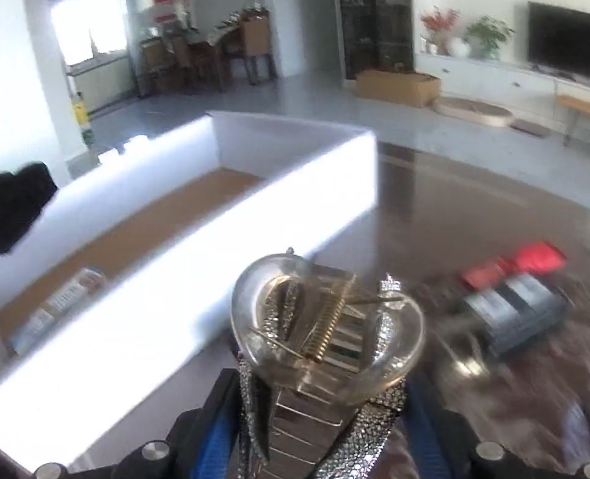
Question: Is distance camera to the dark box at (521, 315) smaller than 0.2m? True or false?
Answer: false

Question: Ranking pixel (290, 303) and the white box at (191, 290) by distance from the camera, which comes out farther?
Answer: the white box at (191, 290)

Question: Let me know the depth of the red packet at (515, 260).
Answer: ~0.311m

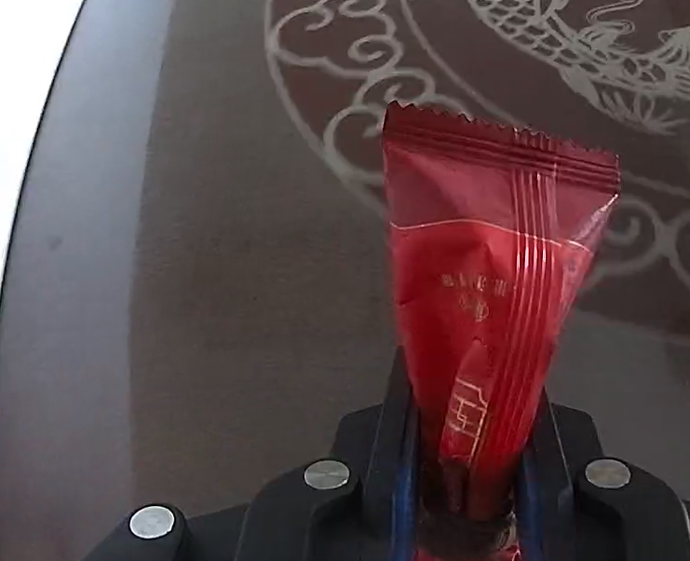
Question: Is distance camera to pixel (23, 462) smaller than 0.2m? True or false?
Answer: true

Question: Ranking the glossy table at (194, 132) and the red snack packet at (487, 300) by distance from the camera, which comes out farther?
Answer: the glossy table

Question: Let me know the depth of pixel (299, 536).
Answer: ~0.069m

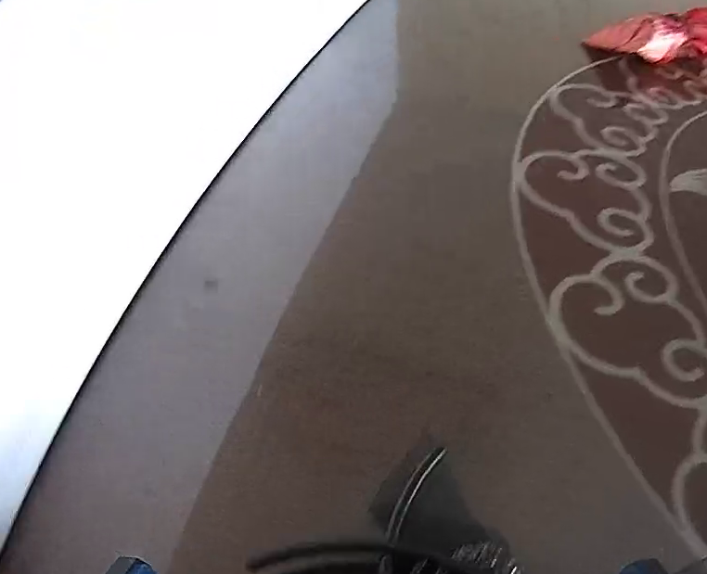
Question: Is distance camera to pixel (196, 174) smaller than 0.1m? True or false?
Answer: false

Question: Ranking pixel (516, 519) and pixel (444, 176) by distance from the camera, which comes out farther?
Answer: pixel (444, 176)

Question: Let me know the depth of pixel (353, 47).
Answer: ~0.270m

